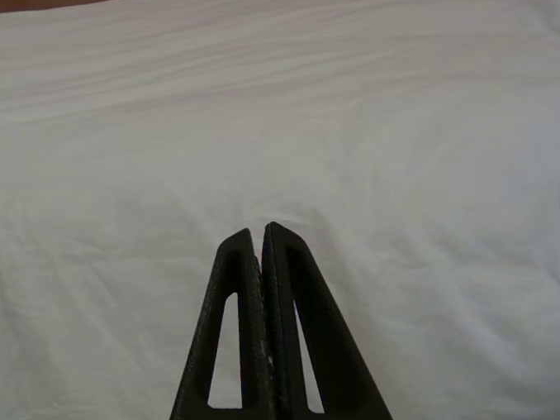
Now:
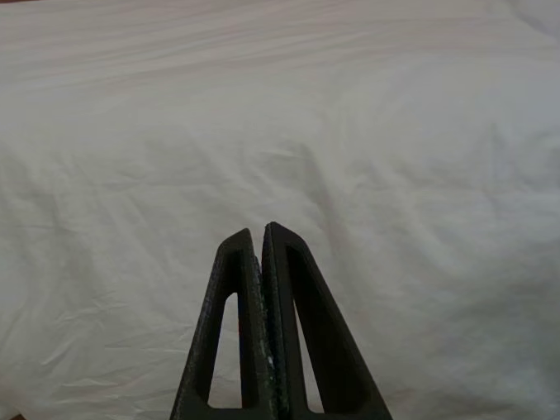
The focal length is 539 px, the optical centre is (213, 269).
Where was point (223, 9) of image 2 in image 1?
[215, 22]
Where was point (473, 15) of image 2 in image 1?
[503, 29]
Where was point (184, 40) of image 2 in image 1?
[169, 63]
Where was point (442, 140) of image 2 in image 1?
[494, 201]
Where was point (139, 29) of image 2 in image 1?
[118, 48]
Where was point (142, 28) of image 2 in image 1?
[122, 47]
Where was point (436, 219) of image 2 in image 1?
[489, 306]
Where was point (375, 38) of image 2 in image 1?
[394, 60]
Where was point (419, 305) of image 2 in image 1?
[467, 415]
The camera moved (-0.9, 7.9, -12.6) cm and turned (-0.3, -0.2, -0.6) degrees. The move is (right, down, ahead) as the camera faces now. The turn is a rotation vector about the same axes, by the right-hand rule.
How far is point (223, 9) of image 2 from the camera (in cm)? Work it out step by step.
In image 1: (215, 22)
Lens distortion: small
Corrected for the turn = (215, 22) rotated by (0.3, 0.2, 0.6) degrees = (219, 19)
Disparity in y = 19 - 9 = 10 px
Pixels from centre = 19 - 269 = -250 px
Depth = (focal length * move down - pixels from centre * move ahead) / disparity = (539 * 7.9 - (-250) * (-12.6)) / 10 = (4258.1 - 3150) / 10 = 1108.1 / 10 = 110.8 cm
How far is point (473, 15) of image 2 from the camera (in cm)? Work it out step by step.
In image 1: (503, 29)
Lens distortion: small
Corrected for the turn = (503, 29) rotated by (0.3, 0.2, 0.6) degrees = (509, 28)
Disparity in x = 509 - 473 = 36 px
Pixels from centre = 509 - 213 = 296 px
Depth = (focal length * move right - pixels from centre * move ahead) / disparity = (539 * (-0.9) - 296 * (-12.6)) / 36 = (-485.1 - (-3729.6)) / 36 = 3244.5 / 36 = 90.1 cm
